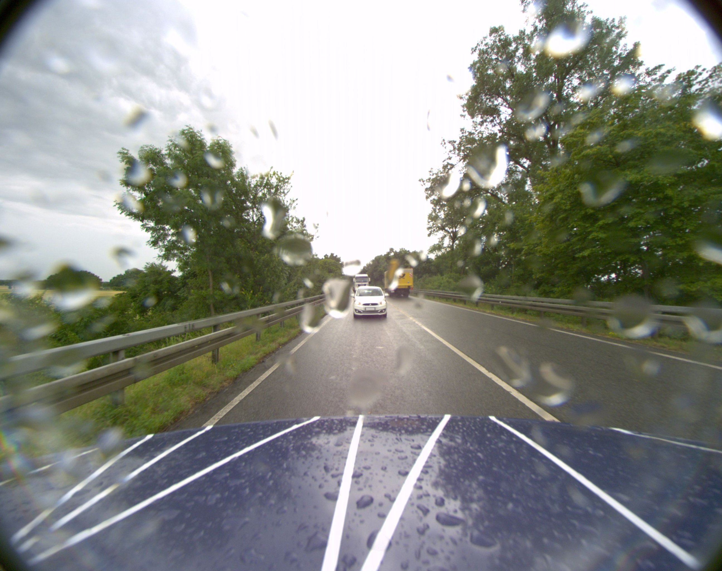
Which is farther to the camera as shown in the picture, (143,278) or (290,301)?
(143,278)

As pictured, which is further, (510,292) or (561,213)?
(510,292)

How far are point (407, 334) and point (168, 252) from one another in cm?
1068

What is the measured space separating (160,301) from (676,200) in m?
27.5

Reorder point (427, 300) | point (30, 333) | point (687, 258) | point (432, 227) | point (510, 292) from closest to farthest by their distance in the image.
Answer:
point (687, 258), point (30, 333), point (510, 292), point (427, 300), point (432, 227)

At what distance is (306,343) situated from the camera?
7.36 m

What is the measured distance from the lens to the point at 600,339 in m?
7.13

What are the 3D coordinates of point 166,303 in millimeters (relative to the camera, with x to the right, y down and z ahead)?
(-13711, 1065, 17795)

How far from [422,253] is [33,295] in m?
50.8

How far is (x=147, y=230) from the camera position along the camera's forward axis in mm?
10009

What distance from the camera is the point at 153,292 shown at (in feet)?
57.5

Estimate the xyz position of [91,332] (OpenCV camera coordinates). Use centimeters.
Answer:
(-978, 161, 917)

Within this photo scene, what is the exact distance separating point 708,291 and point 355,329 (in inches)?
419

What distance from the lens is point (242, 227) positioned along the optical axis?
40.2 feet

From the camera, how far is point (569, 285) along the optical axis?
12.4 metres

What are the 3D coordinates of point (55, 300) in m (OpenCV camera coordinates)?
(-13.47, 0.54, 11.14)

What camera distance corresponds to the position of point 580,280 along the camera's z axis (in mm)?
11875

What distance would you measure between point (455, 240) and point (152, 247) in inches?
1942

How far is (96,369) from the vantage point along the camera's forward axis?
2.81 meters

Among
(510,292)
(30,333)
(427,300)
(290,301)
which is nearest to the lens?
(30,333)

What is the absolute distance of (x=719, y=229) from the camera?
26.4ft

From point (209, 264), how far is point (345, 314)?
24.0 feet

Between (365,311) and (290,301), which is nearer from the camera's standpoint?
(365,311)
